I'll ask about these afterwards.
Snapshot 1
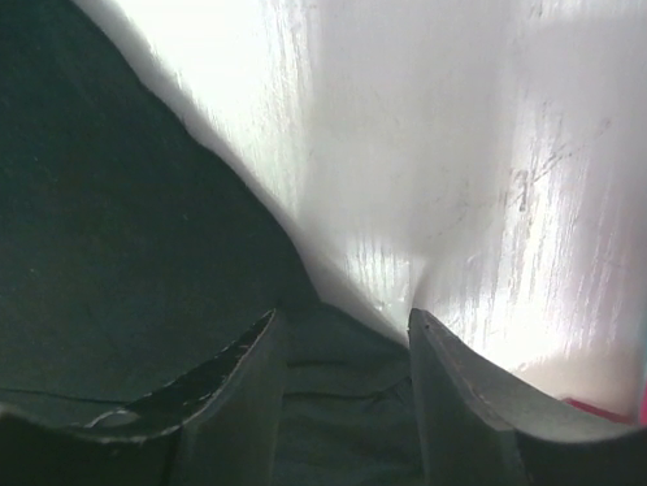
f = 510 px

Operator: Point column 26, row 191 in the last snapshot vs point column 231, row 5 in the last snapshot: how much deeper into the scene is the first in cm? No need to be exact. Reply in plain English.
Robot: Along the depth axis, point column 26, row 191 in the last snapshot lies beyond point column 231, row 5 in the last snapshot by 4 cm.
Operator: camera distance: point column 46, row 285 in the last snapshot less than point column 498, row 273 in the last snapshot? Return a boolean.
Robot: false
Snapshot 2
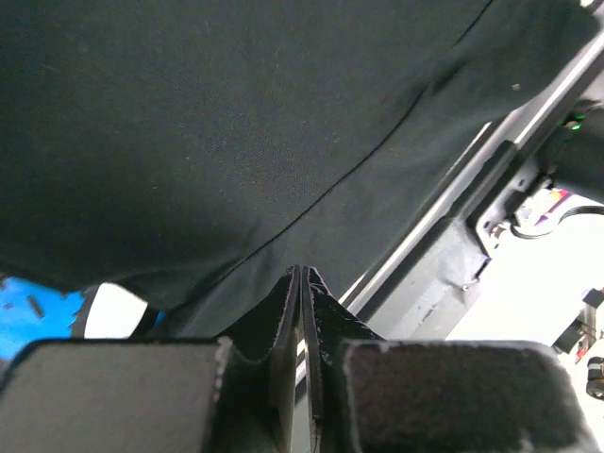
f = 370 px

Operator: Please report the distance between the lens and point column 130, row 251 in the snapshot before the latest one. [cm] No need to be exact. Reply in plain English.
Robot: The distance from the camera to point column 130, row 251 in the snapshot before the latest one comes out to 16 cm.
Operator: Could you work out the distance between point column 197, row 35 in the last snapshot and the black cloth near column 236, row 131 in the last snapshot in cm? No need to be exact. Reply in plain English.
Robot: The real-world distance between point column 197, row 35 in the last snapshot and the black cloth near column 236, row 131 in the last snapshot is approximately 3 cm.
